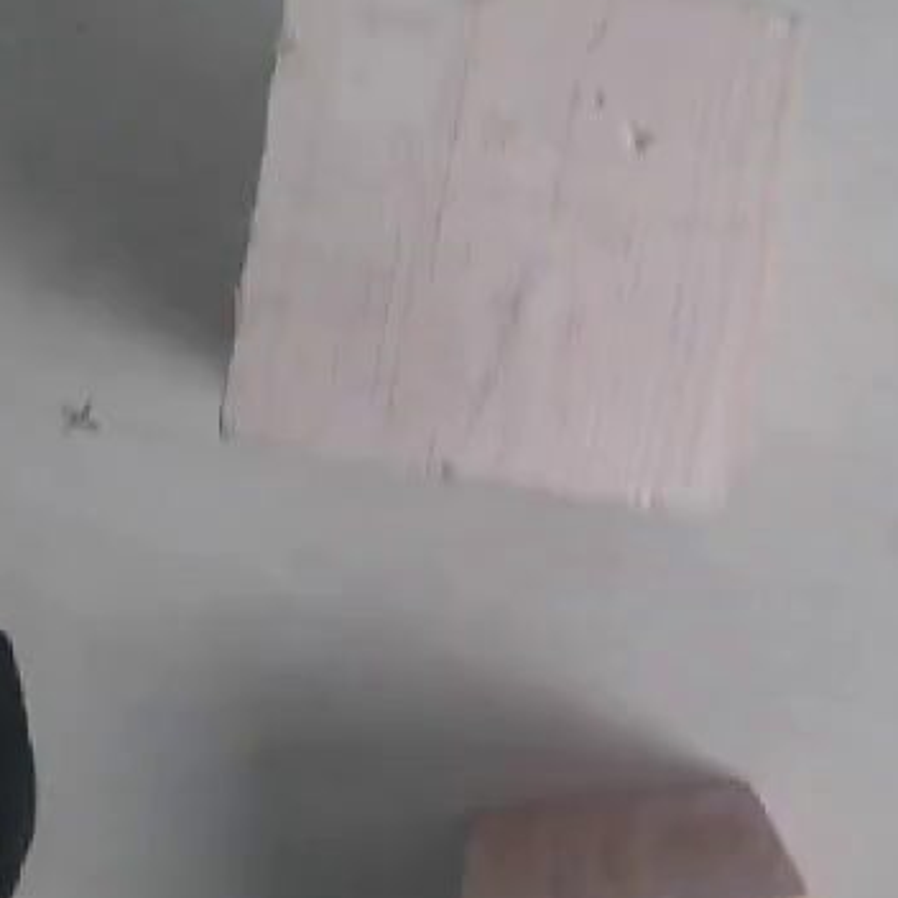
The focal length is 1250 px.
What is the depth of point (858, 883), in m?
0.27
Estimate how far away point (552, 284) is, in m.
0.18
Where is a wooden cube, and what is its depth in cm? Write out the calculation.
Pixel: (508, 266)
Endpoints: (261, 189), (768, 268)
Apparent size = √((768 − 261)² + (268 − 189)²) = 513 px
Actual size ≈ 7.6 cm
Depth = focal length × actual size / apparent size = 1250 × 7.6 / 513 = 18.5 cm
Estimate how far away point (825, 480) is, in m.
0.27
